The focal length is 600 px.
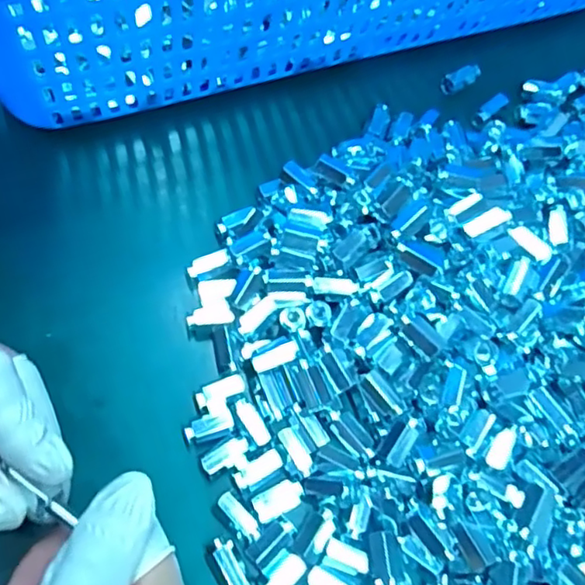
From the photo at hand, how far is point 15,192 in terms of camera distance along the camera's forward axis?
306mm

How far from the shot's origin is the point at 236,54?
300mm

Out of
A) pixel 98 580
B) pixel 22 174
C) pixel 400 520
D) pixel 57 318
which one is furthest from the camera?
pixel 22 174

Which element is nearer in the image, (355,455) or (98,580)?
(98,580)

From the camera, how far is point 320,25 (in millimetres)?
300

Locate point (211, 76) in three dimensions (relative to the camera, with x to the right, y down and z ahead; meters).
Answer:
(-0.042, -0.112, 0.310)

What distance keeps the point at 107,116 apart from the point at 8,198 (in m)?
0.067

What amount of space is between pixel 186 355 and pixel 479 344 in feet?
0.434

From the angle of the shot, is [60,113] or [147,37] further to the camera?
[60,113]

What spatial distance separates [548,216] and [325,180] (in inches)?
4.23

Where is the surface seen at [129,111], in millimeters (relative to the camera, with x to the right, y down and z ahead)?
(-87, -97, 315)

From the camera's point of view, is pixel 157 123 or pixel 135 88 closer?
pixel 135 88

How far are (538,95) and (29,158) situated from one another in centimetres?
28.5

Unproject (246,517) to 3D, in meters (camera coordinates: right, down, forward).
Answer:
(-0.019, 0.091, 0.244)

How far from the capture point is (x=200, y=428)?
256 millimetres

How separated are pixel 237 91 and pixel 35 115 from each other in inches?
4.28

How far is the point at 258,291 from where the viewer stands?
277 mm

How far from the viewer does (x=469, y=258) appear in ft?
0.933

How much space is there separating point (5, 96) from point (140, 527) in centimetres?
20.9

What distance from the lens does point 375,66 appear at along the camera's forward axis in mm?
353

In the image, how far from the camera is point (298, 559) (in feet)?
0.792

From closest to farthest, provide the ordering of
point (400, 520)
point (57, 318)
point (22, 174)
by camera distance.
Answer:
point (400, 520)
point (57, 318)
point (22, 174)

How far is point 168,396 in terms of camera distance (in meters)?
0.268
